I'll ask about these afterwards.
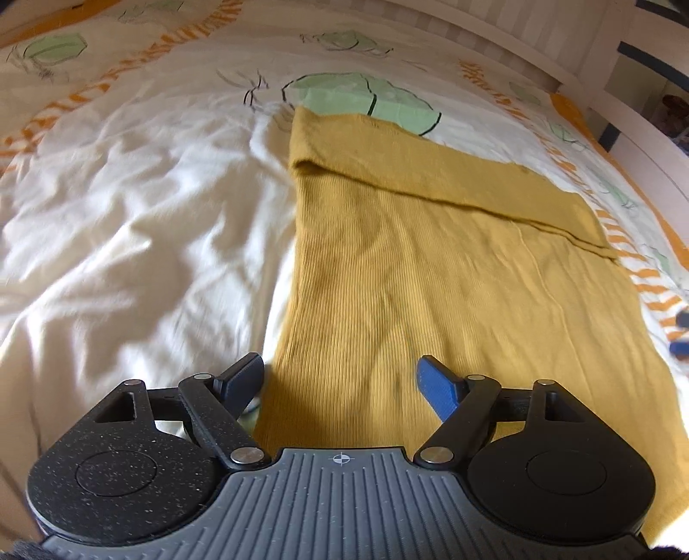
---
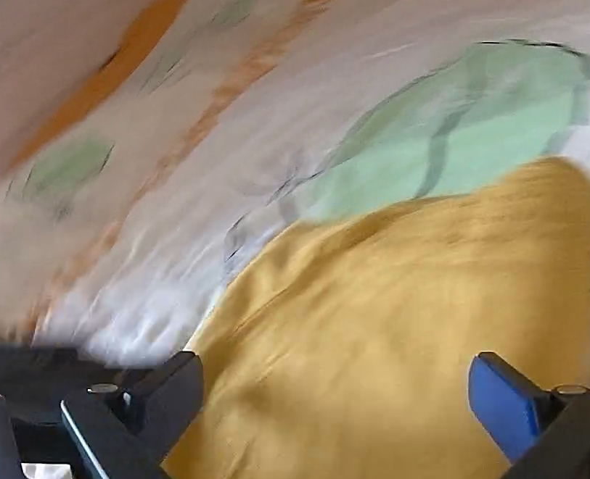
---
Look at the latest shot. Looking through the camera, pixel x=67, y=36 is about one hundred eight centimetres away.
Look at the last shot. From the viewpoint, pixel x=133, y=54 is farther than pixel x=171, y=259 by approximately sixty-three centimetres.
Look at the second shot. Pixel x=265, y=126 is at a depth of sixty centimetres.
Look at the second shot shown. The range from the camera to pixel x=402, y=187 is thirty-five centimetres.
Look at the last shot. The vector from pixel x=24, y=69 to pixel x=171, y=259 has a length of eighty-one centimetres.
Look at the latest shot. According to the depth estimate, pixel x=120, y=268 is fifty centimetres from the camera.
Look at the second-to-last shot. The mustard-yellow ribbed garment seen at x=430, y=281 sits nineteen centimetres from the camera.
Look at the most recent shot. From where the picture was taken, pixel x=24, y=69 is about one hundred one centimetres away.
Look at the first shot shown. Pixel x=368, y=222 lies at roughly twenty-one centimetres from the camera.
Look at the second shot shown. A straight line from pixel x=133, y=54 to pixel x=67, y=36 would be seventeen centimetres long.
